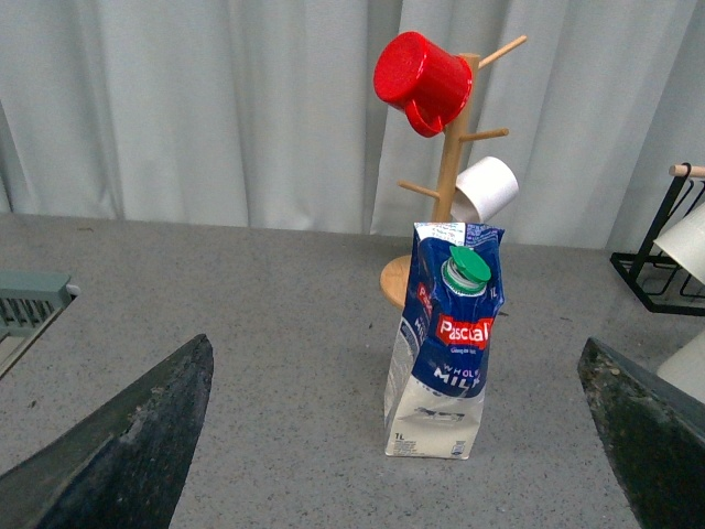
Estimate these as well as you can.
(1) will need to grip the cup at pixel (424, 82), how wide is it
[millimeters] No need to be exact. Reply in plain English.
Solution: The true width of the cup at pixel (424, 82) is 92 mm.
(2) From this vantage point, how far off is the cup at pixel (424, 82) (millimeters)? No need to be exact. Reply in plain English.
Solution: The z-distance from the camera to the cup at pixel (424, 82) is 392 mm.
